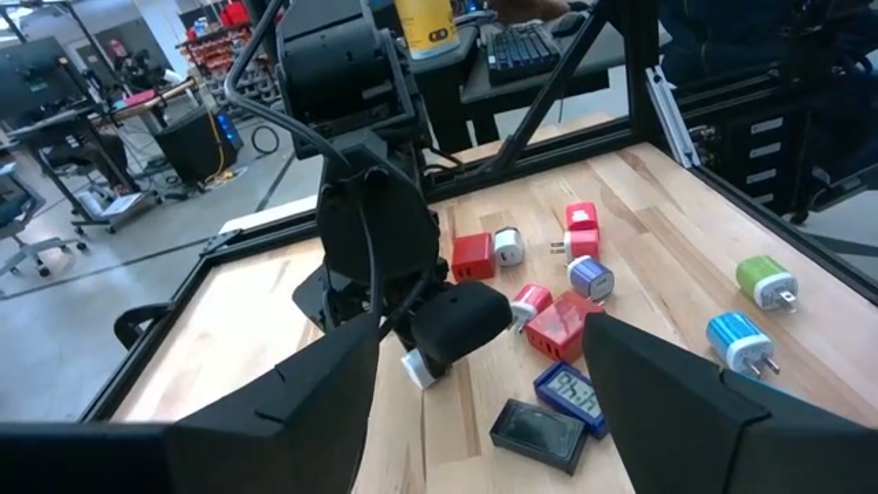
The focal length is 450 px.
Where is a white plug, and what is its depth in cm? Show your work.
Pixel: (508, 238)
Edges: (509, 227), (509, 265)
Apparent size = 265 - 227 = 38 px
Physical size ≈ 4.5 cm
Depth = focal length * physical size / apparent size = 450 * 4.5 / 38 = 53.3 cm
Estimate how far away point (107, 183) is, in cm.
433.6
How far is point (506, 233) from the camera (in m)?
0.52
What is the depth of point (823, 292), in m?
0.36
